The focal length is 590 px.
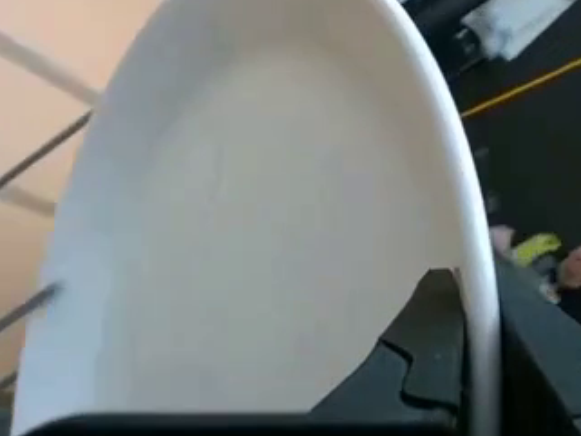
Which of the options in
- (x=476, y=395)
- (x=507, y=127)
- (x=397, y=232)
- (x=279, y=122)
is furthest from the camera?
(x=507, y=127)

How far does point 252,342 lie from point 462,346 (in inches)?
4.00

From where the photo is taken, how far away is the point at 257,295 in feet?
0.549

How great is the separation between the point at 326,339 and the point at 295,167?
48 millimetres

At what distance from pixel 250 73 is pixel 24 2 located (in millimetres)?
551

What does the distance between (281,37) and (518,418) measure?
0.413 ft

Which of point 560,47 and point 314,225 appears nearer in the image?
point 314,225

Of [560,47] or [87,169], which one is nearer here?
[87,169]

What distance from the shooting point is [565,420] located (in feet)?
0.181

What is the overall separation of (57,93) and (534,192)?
276.7cm

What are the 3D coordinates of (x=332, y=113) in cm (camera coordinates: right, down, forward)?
(1.1, -2.7, 15.3)

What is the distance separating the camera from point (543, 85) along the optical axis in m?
3.108

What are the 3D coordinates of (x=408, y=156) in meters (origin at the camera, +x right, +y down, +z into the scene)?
(0.026, -0.014, 0.127)

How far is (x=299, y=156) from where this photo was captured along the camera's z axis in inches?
6.43

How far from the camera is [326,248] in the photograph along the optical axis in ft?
0.489

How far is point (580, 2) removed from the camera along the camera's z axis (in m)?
3.159

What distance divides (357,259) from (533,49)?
3.553 m

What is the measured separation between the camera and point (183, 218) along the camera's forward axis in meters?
0.200

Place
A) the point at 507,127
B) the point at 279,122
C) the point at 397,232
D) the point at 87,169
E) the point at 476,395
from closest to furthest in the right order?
the point at 476,395
the point at 397,232
the point at 279,122
the point at 87,169
the point at 507,127

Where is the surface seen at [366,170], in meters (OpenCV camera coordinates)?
(0.019, -0.011, 0.141)

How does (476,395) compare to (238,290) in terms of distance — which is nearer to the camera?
(476,395)

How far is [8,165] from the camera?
0.498 meters

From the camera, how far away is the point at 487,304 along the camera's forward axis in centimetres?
8.0
